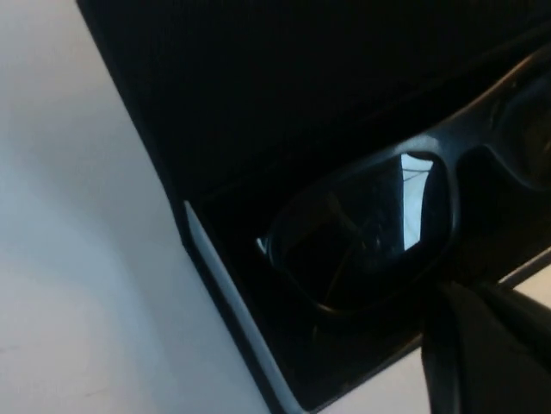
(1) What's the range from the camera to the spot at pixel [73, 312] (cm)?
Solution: Roughly 18.3 cm.
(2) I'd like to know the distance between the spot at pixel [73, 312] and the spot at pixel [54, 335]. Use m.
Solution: 0.009 m or so.
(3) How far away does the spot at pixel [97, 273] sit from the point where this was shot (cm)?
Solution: Its depth is about 18.9 cm.
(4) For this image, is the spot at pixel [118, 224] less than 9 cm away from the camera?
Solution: No
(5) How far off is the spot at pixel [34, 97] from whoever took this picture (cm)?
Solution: Approximately 21.3 cm.
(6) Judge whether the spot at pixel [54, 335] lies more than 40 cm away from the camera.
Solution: No
